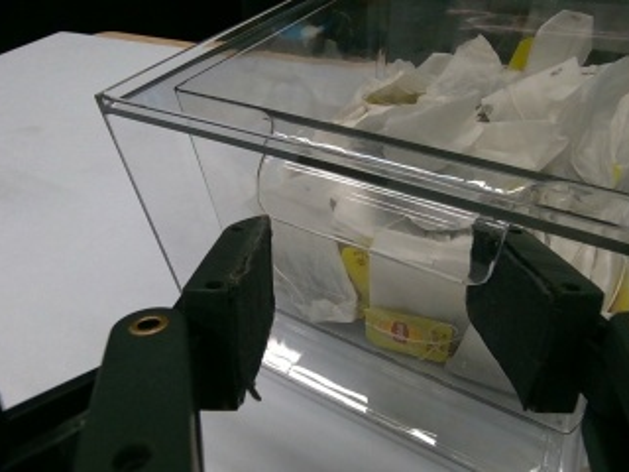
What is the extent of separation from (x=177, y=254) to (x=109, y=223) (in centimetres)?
12.8

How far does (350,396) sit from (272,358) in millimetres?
37

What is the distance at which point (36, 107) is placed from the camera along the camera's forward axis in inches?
14.90

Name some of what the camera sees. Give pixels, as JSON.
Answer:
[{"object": "yellow tag", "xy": [401, 333]}, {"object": "curved clear handle", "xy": [382, 211]}]

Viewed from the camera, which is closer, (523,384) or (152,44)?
(523,384)

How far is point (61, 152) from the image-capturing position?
321mm

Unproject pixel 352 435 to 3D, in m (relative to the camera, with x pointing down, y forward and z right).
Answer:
(0.073, 0.156, 0.014)

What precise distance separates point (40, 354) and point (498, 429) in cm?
19.3

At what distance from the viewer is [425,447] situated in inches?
5.93

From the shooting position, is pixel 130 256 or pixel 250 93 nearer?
pixel 250 93

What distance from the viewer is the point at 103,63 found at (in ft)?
1.455

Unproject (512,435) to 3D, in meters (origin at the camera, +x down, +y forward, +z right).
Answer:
(0.072, 0.150, 0.072)

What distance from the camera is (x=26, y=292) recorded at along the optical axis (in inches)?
8.70

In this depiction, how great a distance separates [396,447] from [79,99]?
385 mm

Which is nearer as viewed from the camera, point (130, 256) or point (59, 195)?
point (130, 256)

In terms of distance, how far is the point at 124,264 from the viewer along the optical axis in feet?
0.756

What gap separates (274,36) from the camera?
167mm

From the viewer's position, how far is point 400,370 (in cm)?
17.2
